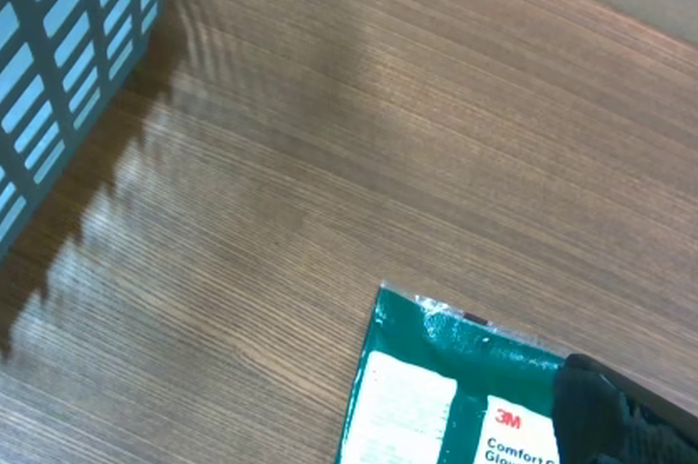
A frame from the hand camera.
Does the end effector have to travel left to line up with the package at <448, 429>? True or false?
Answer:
false
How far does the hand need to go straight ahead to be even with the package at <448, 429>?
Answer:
0.145m
